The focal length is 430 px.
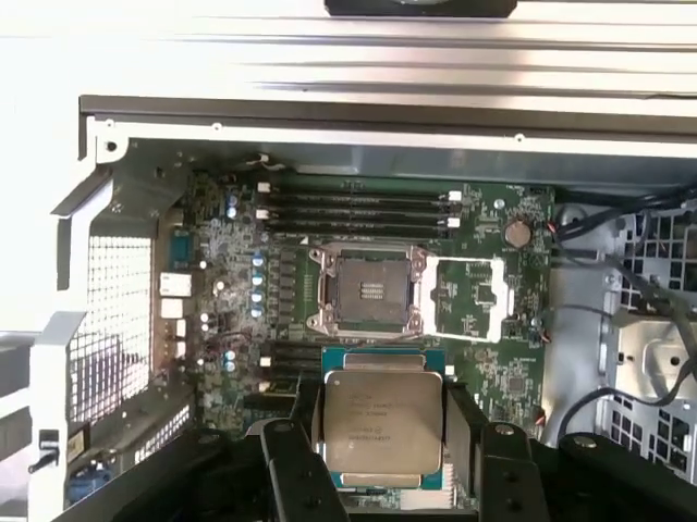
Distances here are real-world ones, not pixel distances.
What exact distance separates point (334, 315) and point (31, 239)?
0.28 meters

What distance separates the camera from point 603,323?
36.4 cm

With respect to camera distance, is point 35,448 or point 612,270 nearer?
point 35,448

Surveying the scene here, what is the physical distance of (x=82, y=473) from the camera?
23.4cm

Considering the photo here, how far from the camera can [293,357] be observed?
346 mm

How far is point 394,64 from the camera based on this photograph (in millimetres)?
362

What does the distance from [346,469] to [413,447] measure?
0.03 meters

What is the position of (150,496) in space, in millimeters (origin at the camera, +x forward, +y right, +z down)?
(82, -38, 44)

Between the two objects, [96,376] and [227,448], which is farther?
[96,376]

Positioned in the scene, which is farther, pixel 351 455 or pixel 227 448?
pixel 351 455

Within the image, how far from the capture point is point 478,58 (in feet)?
1.18

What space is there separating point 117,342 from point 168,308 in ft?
0.18

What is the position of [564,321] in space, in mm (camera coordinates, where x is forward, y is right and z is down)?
(364, 183, 47)

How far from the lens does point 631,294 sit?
0.34 m

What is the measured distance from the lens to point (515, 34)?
0.36 metres

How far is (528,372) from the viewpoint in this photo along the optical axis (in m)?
0.35

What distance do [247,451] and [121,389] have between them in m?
0.21
